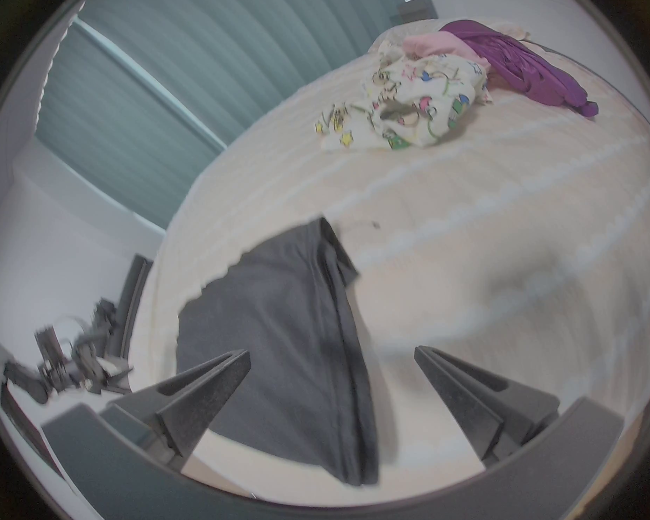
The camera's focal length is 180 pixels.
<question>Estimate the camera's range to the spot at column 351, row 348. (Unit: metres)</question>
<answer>0.126 metres.</answer>
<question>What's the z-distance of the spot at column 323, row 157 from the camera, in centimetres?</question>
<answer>26.7 centimetres.</answer>
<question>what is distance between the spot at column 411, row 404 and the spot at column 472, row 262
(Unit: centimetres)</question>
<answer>10.8 centimetres.</answer>
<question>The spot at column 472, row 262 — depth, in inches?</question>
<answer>4.3 inches.</answer>
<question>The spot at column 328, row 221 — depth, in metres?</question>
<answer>0.183 metres.</answer>
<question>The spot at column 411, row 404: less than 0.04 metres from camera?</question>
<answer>No.</answer>
